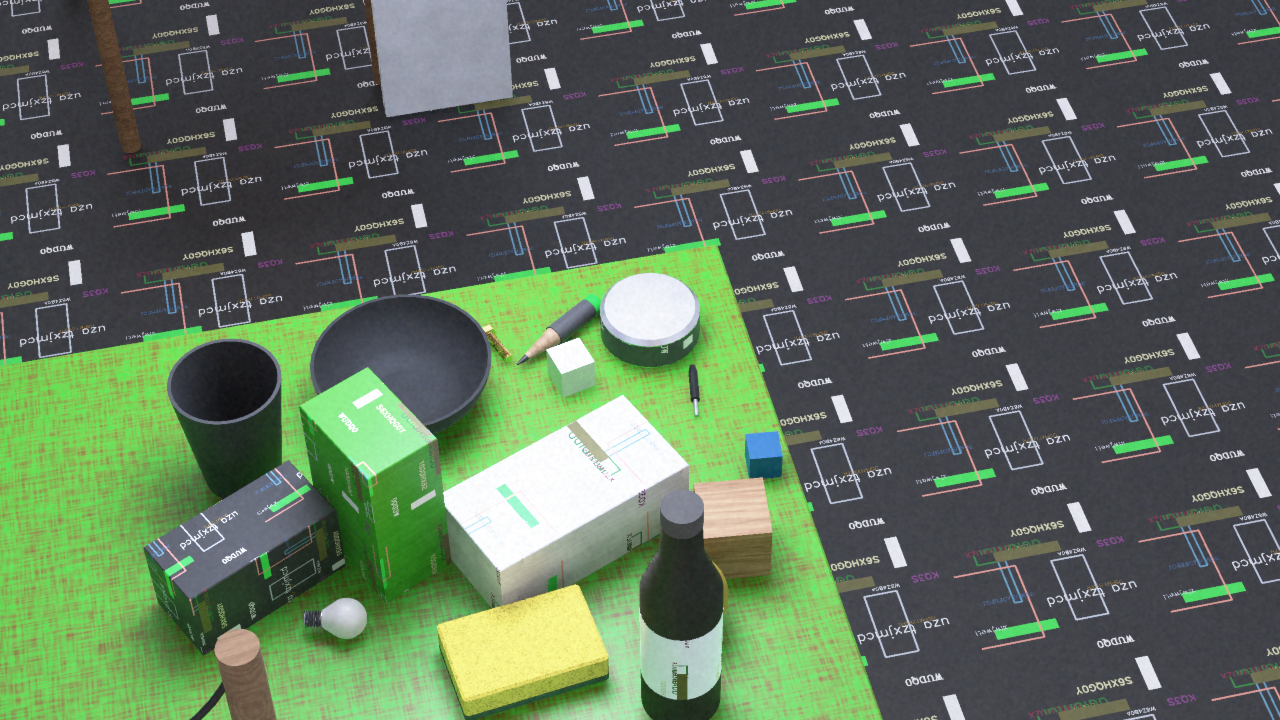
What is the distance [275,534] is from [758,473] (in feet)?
1.292

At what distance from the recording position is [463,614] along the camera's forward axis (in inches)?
72.62

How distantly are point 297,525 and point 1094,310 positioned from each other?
1643 mm

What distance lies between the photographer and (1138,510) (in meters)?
2.966

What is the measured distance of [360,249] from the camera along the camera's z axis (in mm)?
3280

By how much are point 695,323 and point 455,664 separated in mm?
390

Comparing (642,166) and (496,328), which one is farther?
(642,166)

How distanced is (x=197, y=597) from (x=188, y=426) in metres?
0.148

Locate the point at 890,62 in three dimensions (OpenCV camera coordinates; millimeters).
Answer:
(372, -442, 3528)

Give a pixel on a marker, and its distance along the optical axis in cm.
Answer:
(565, 326), 202.1 cm

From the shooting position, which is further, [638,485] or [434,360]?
[434,360]

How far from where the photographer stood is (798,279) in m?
3.235

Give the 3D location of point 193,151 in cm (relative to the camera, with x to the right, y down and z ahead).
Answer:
(-64.1, -30.0, 341.4)

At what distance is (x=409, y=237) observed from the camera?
3295 millimetres

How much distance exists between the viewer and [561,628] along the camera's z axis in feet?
5.902

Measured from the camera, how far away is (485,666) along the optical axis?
5.829 ft

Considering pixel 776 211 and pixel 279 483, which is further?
pixel 776 211

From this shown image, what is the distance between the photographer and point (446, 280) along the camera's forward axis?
3.240m

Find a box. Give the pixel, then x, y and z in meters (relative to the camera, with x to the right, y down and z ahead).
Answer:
[563, 505], at (-0.059, 0.112, 1.828)
